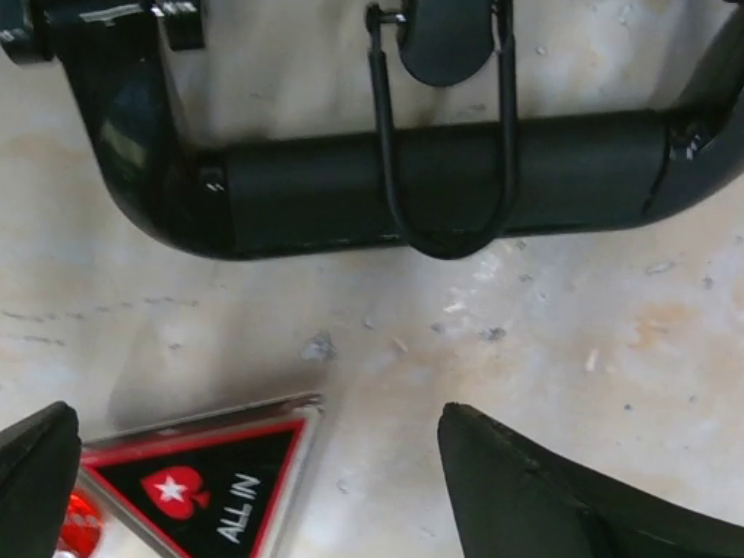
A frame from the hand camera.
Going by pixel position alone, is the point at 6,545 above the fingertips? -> no
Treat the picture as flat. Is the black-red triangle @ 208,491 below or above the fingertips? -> below
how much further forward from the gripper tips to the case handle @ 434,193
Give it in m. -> 0.023
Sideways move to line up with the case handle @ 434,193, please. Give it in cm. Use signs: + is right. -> 3.5
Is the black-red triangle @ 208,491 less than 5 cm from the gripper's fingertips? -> yes
